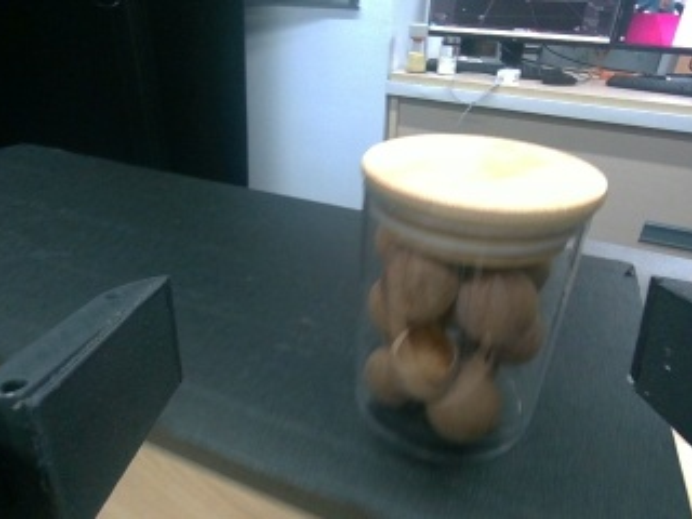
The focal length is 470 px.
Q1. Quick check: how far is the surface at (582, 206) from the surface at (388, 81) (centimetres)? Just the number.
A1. 141.0

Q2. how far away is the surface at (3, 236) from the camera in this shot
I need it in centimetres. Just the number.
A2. 27.1

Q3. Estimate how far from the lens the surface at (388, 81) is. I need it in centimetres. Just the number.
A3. 142.0

